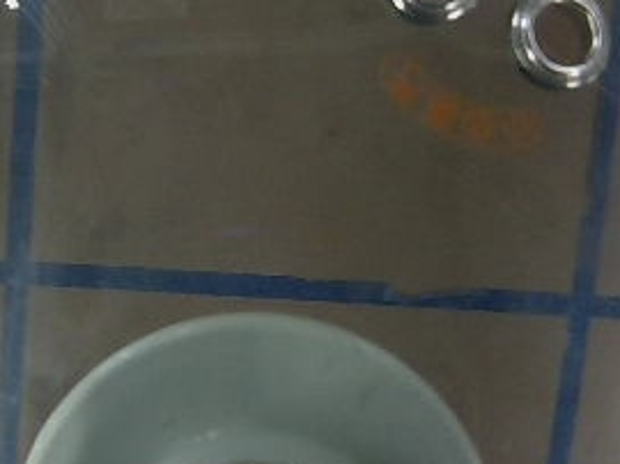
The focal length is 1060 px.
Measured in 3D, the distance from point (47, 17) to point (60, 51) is 0.3 inches.
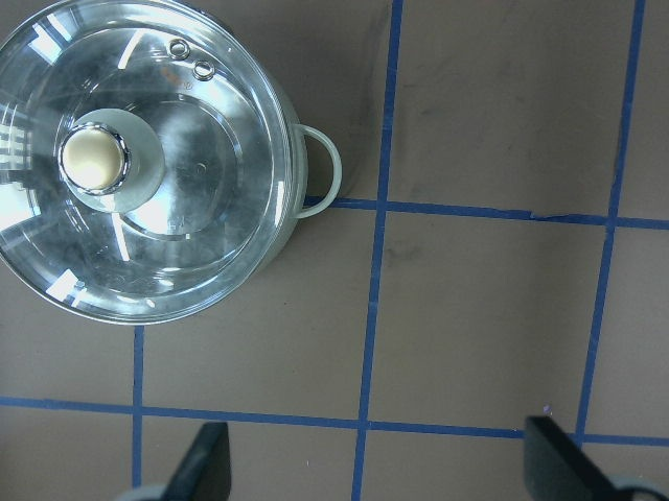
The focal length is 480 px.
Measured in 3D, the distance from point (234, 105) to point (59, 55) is 5.2 inches.
